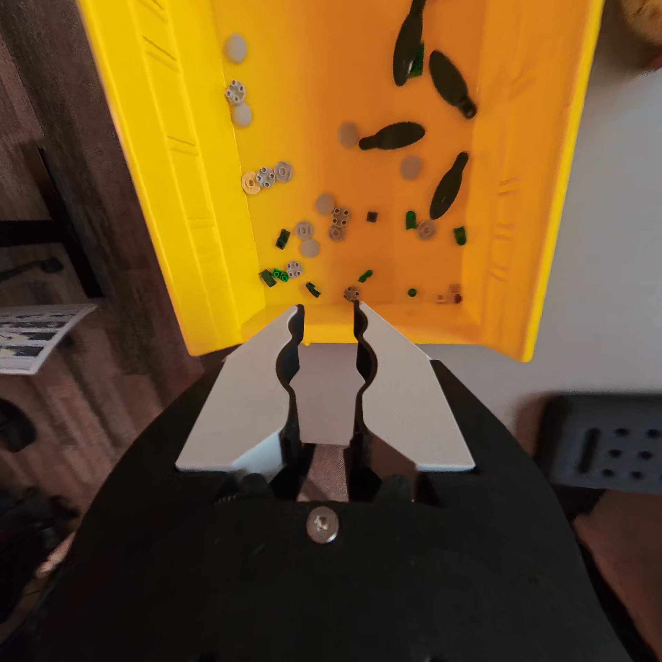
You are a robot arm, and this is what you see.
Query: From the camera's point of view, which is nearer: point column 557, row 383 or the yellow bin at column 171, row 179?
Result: the yellow bin at column 171, row 179
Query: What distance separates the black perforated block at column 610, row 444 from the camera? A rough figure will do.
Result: ~24 cm
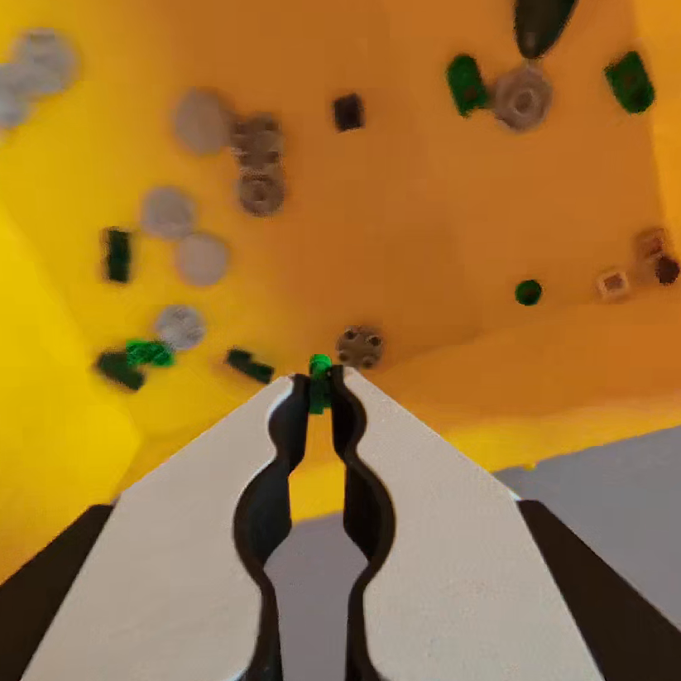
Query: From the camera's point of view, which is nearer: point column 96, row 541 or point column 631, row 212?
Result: point column 96, row 541
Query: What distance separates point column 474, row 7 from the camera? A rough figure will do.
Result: ~18 cm
